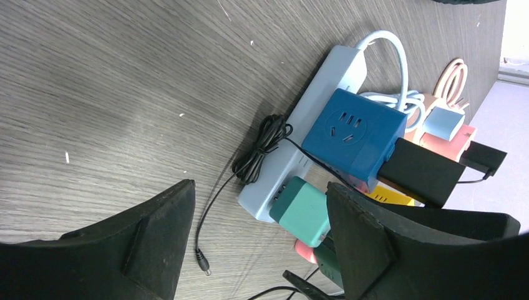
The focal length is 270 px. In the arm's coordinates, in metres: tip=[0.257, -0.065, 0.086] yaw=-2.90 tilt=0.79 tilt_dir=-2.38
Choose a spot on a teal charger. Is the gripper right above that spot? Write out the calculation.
Teal charger: pixel (298, 212)
Where the gripper would land: (195, 139)
Gap right in the image ≈ 0.049 m
Gap up in the image ≈ -0.059 m
Image right, in the arm's axes = (cos(yaw), sin(yaw)) = (cos(-2.90), sin(-2.90)) = (-0.971, -0.239)
Image up, in the arm's axes = (-sin(yaw), cos(yaw)) = (0.239, -0.971)
Move = gap right * image right + gap up * image up = 0.049 * (-0.971, -0.239) + (-0.059) * (0.239, -0.971) = (-0.062, 0.046) m
Target = tip + move = (0.257, -0.065) + (-0.062, 0.046) = (0.195, -0.019) m
Distance to move = sqrt((-0.062)^2 + 0.046^2) = 0.077 m
Lined up (within 0.02 m)? 0.077 >= 0.02, so no
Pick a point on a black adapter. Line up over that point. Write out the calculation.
Black adapter: pixel (417, 172)
Where the gripper would land: (195, 139)
Gap right in the image ≈ 0.110 m
Gap up in the image ≈ -0.018 m
Image right, in the arm's axes = (cos(yaw), sin(yaw)) = (cos(-2.90), sin(-2.90)) = (-0.971, -0.239)
Image up, in the arm's axes = (-sin(yaw), cos(yaw)) = (0.239, -0.971)
Move = gap right * image right + gap up * image up = 0.110 * (-0.971, -0.239) + (-0.018) * (0.239, -0.971) = (-0.111, -0.009) m
Target = tip + move = (0.257, -0.065) + (-0.111, -0.009) = (0.146, -0.074) m
Distance to move = sqrt((-0.111)^2 + (-0.009)^2) = 0.111 m
Lined up before the move (within 0.02 m)? 0.111 >= 0.02, so no
